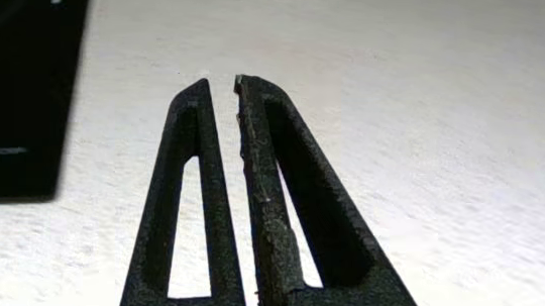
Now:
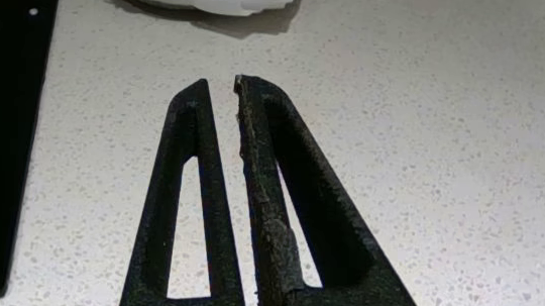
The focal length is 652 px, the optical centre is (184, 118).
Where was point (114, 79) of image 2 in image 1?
[149, 27]
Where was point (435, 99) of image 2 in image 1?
[443, 48]
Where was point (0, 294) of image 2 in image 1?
[52, 197]
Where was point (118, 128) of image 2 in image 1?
[154, 68]
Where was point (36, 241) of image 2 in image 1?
[83, 157]
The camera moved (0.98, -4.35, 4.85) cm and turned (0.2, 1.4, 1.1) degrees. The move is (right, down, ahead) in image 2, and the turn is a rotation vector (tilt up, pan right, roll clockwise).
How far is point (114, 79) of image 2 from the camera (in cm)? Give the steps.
In image 1: (149, 27)
Lens distortion: small
Corrected for the turn = (149, 27) rotated by (-0.2, -1.4, -1.1) degrees = (131, 30)
Disparity in y = 30 - 79 = -49 px
Pixels from centre = 30 - 118 = -88 px
Depth = (focal length × move down - pixels from centre × move ahead) / disparity = (652 × (-4.35) - (-88) × 4.85) / (-49) = (-2836.2 - (-426.8)) / (-49) = -2409.4 / (-49) = 49.2 cm
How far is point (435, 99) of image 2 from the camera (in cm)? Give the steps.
In image 1: (443, 48)
Lens distortion: small
Corrected for the turn = (443, 48) rotated by (-0.2, -1.4, -1.1) degrees = (423, 46)
Disparity in y = 46 - 99 = -53 px
Pixels from centre = 46 - 118 = -72 px
Depth = (focal length × move down - pixels from centre × move ahead) / disparity = (652 × (-4.35) - (-72) × 4.85) / (-53) = (-2836.2 - (-349.2)) / (-53) = -2487 / (-53) = 46.9 cm
